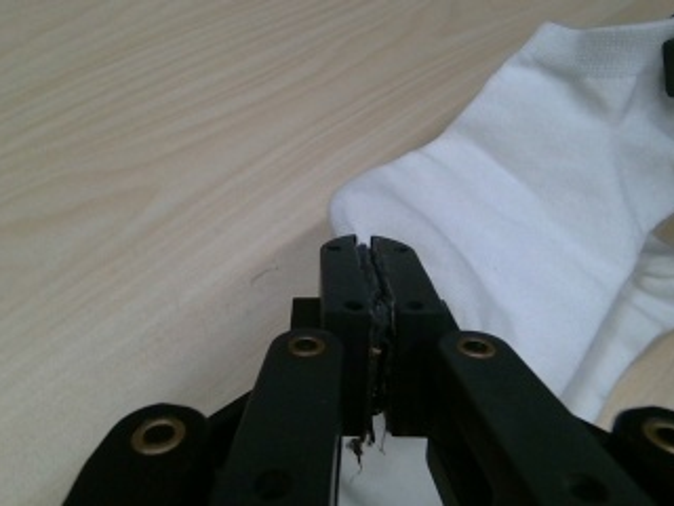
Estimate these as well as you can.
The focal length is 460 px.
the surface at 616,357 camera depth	7.0 in
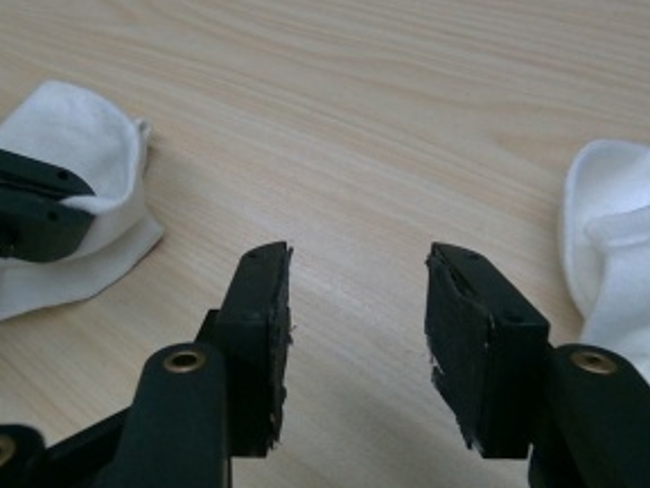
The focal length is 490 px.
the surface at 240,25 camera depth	10.0 in
